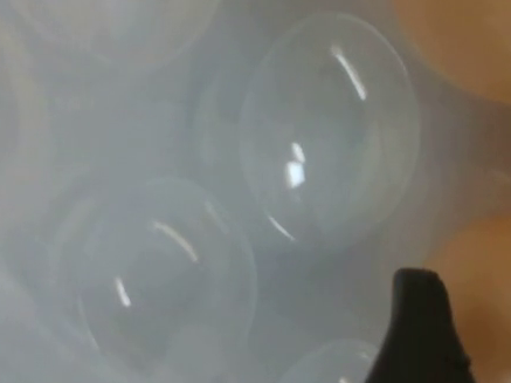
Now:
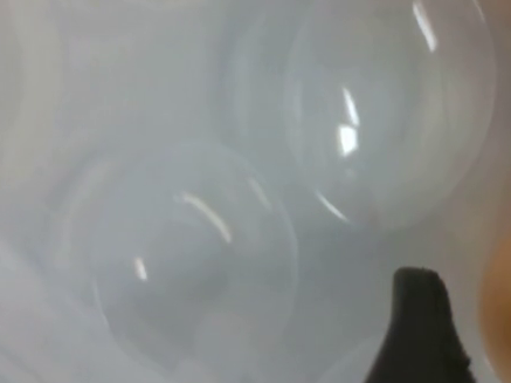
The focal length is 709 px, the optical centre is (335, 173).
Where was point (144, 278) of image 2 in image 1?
[124, 297]
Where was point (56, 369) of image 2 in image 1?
[46, 380]
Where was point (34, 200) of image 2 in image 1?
[26, 231]
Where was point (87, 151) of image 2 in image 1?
[71, 188]
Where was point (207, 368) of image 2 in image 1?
[180, 376]
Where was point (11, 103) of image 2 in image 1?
[6, 149]
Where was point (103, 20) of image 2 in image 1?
[85, 78]
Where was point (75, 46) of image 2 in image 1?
[61, 100]
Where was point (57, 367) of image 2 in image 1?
[47, 377]
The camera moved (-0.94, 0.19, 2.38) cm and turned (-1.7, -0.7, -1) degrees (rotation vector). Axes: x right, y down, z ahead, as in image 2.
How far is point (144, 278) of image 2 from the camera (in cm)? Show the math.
In image 1: (124, 297)
Lens distortion: small
Without the rotation = (124, 297) rotated by (1.7, 0.7, 1) degrees = (132, 271)
Disparity in x = 132 - 144 = -12 px
Pixels from centre = 132 - 335 = -203 px
Depth = (focal length * move right - pixels from centre * move ahead) / disparity = (709 * (-0.94) - (-203) * 2.38) / (-12) = (-666.46 - (-483.14)) / (-12) = -183.32 / (-12) = 15.3 cm
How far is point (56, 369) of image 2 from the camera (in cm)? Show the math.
In image 1: (46, 380)
Lens distortion: small
Without the rotation = (46, 380) rotated by (1.7, 0.7, 1) degrees = (55, 351)
Disparity in y = 351 - 369 = -18 px
Pixels from centre = 351 - 173 = 178 px
Depth = (focal length * move down - pixels from centre * move ahead) / disparity = (709 * 0.19 - 178 * 2.38) / (-18) = (134.71 - 423.64) / (-18) = -288.93 / (-18) = 16.1 cm
